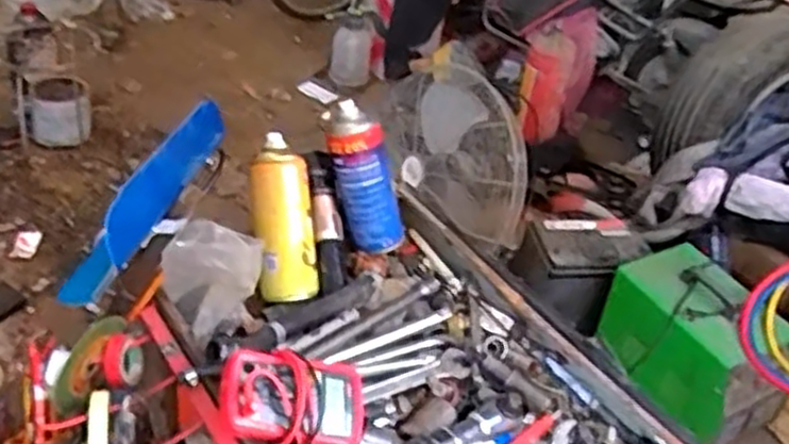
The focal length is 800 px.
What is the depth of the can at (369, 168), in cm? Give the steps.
Edges: (346, 98), (380, 255)
Actual size ≈ 18.8 cm
Size in the image = √((380 − 346)² + (255 − 98)²) = 161 px
Depth = focal length × actual size ÷ size in the image = 800 × 18.8 ÷ 161 = 93.4 cm
